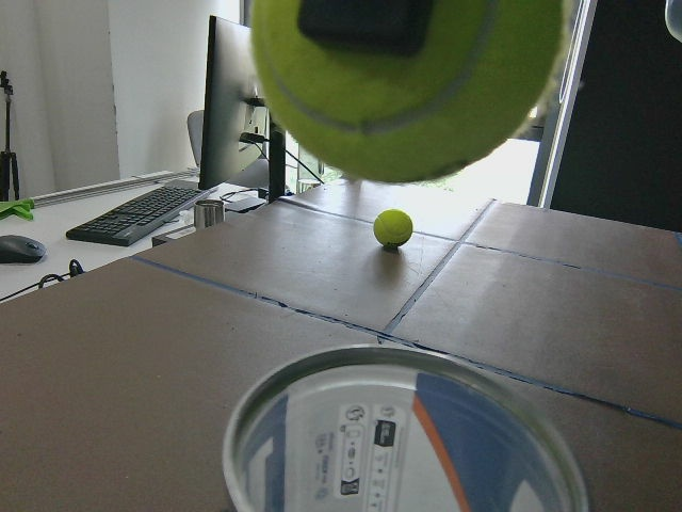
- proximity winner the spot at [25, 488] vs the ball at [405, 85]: ball at [405, 85]
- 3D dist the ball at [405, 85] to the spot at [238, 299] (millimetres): 544
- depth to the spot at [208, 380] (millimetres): 467
